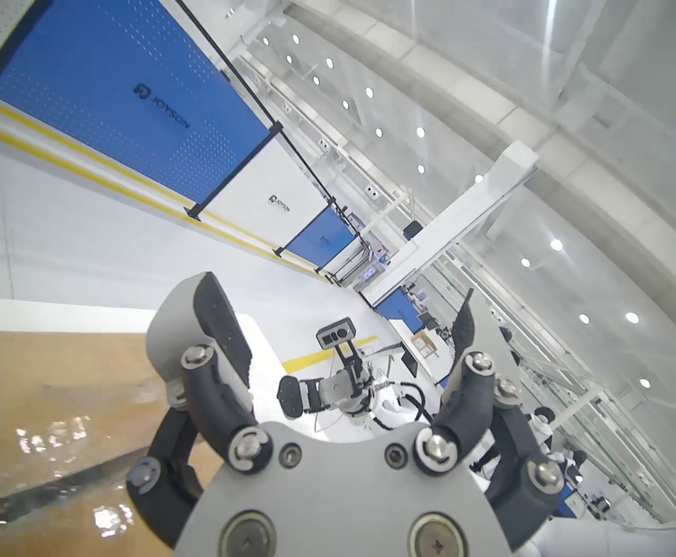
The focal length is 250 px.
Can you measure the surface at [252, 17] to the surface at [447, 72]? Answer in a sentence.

The distance from the surface at [252, 17] to the surface at [447, 72] is 613 centimeters.

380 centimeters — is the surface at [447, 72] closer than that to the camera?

Nope

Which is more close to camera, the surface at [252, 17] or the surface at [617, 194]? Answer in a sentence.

Depth-wise, of the surface at [252, 17] and the surface at [617, 194], the nearer is the surface at [617, 194].

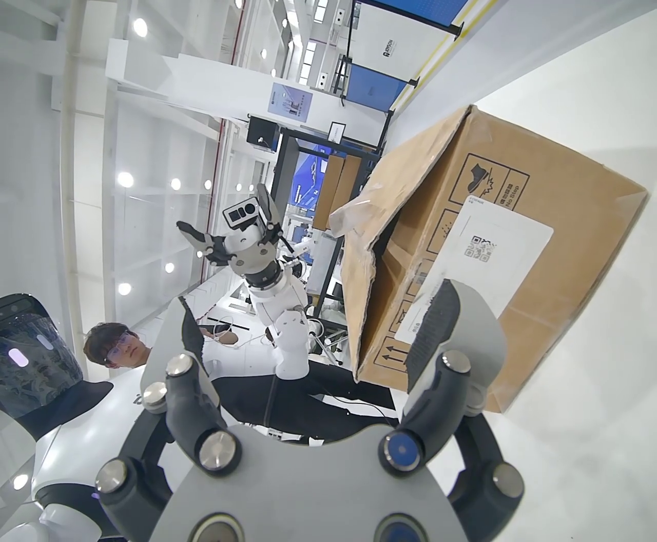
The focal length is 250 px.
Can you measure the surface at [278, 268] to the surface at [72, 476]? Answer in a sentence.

The distance from the surface at [278, 268] to the surface at [72, 476] is 42 centimeters.

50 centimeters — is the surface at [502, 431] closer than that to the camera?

Yep

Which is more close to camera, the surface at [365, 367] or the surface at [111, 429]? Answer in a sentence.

Depth-wise, of the surface at [365, 367] and the surface at [111, 429], the nearer is the surface at [365, 367].

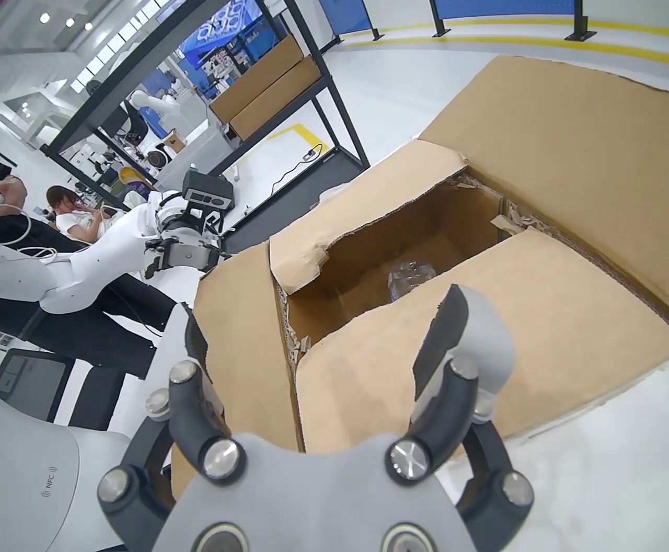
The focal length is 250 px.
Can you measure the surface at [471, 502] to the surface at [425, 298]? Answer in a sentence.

The distance from the surface at [471, 502] to the surface at [425, 298] is 14 centimeters.

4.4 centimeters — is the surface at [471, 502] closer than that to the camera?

Nope

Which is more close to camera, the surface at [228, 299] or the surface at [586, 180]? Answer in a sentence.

Depth-wise, of the surface at [228, 299] and the surface at [586, 180], the nearer is the surface at [586, 180].

